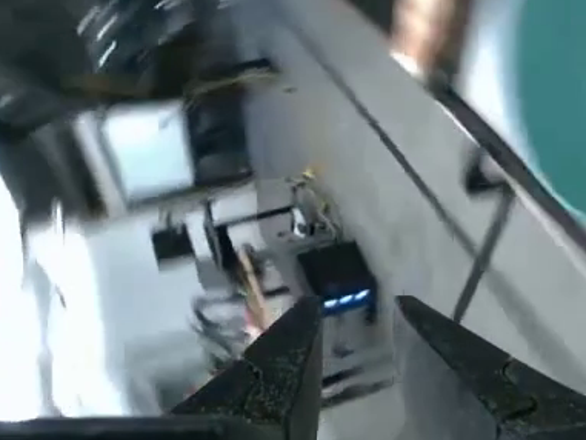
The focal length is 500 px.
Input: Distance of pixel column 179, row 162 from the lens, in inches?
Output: 218.5in
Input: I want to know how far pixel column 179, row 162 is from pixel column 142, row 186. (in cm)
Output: 48.1cm
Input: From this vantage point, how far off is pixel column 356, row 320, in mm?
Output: 3973mm
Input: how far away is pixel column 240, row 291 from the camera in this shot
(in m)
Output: 4.390m
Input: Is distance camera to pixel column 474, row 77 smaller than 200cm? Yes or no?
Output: Yes
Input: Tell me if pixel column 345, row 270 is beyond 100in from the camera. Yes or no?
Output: Yes
